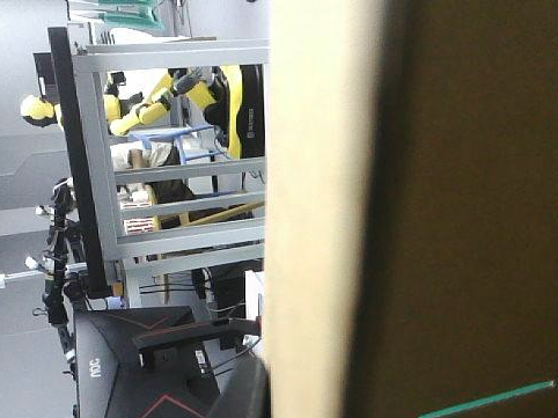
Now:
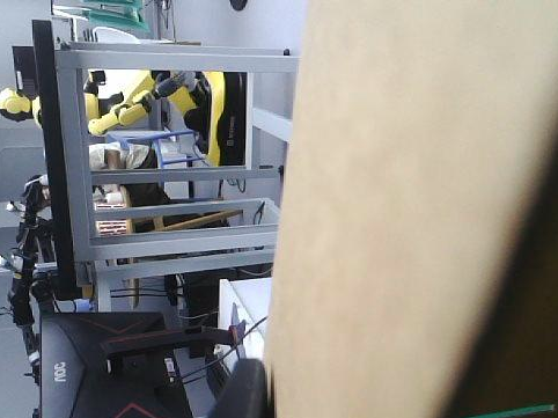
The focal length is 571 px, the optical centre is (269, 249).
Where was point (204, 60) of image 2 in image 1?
[220, 55]
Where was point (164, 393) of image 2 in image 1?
[197, 384]
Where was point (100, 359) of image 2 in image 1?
[132, 354]
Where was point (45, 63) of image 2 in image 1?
[63, 68]
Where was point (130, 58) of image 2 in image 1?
[147, 58]
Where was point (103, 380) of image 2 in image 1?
[137, 374]
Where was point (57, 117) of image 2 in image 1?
[77, 121]
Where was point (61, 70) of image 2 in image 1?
[79, 74]
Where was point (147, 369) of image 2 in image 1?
[178, 362]
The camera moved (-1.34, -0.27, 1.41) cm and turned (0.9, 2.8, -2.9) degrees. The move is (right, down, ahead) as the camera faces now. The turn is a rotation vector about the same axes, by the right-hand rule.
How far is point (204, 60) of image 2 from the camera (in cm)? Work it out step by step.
Match in image 1: (220, 55)
Lens distortion: small
With the camera's turn undone = (220, 55) rotated by (-0.9, -2.8, 2.9) degrees = (202, 61)
Parallax in x = 202 − 204 = -2 px, too small to triangulate
Depth ≈ 162.4 cm
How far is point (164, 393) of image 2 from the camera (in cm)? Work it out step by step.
Match in image 1: (197, 384)
Lens distortion: small
With the camera's turn undone = (197, 384) rotated by (-0.9, -2.8, 2.9) degrees = (161, 390)
Parallax in x = 161 − 164 = -3 px, too small to triangulate
Depth ≈ 146.5 cm
